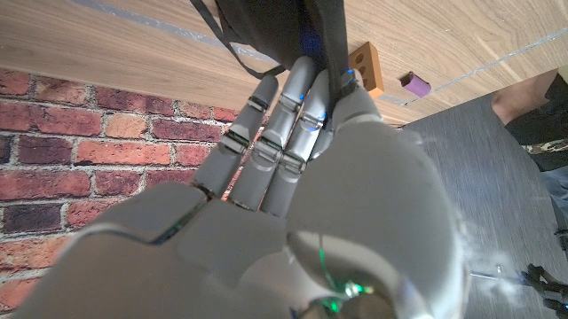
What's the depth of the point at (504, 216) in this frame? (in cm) Estimated at 149.0 cm.
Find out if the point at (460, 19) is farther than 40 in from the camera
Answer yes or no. no
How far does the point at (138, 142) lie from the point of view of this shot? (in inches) About 20.9 in.
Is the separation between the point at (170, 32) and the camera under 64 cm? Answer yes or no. yes
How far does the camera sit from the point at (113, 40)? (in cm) Somewhere near 36.5 cm.
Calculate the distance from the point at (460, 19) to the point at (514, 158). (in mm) Just about 1752 mm.
